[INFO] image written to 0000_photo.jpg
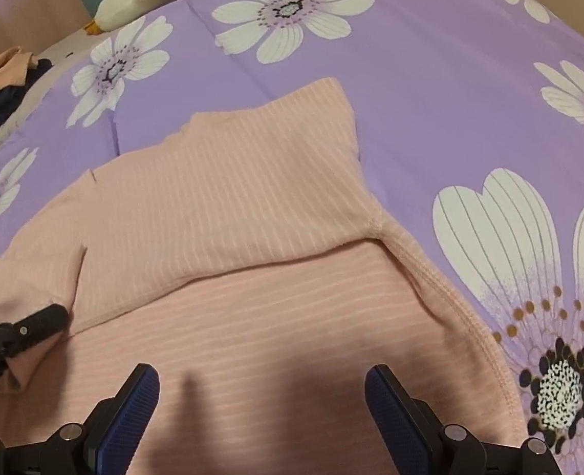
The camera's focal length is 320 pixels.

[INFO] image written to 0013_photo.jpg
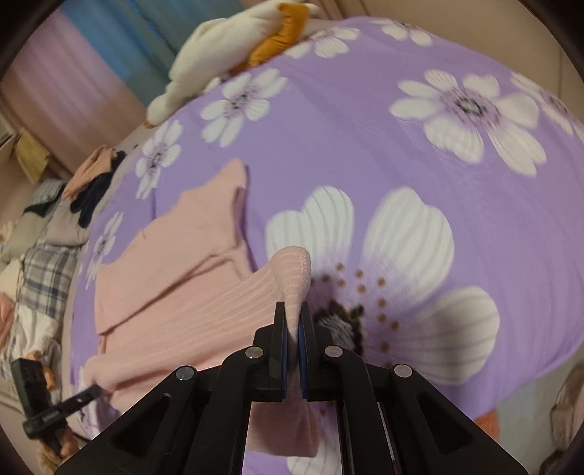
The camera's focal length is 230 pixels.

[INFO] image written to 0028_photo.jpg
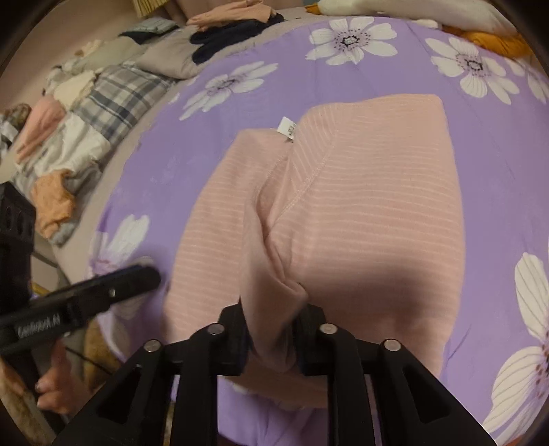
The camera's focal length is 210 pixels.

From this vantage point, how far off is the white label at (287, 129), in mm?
194 mm.

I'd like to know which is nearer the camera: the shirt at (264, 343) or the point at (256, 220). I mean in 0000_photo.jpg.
The shirt at (264, 343).

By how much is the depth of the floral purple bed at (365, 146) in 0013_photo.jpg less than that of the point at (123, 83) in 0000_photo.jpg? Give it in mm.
170 mm.

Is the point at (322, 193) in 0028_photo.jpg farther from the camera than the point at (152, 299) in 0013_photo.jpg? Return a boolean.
False

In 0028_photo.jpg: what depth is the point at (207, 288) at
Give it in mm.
137 mm.

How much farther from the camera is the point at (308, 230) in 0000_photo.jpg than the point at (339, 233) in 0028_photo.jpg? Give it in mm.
40 mm.

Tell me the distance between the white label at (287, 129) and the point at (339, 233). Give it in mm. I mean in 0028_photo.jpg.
133 mm.

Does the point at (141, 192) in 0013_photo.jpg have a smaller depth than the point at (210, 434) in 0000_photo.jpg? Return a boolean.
False

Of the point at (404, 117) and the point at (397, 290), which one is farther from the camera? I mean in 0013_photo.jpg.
The point at (404, 117).

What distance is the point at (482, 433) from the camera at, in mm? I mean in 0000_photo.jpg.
92 mm.

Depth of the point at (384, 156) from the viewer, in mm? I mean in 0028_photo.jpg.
131 mm.

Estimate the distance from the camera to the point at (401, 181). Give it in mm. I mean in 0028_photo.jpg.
116 mm.

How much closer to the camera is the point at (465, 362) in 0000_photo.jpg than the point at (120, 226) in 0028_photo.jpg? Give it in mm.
160 mm.

